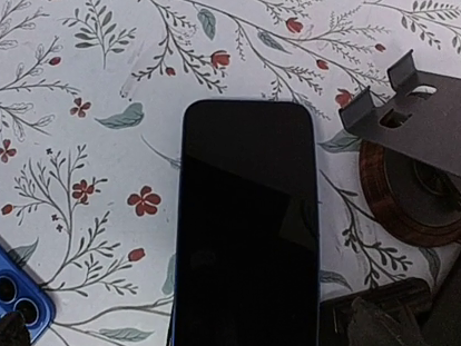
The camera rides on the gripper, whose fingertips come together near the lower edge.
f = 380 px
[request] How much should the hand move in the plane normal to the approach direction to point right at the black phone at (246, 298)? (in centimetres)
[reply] right 3 and down 5
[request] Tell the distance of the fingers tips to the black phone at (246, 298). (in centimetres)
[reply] 8
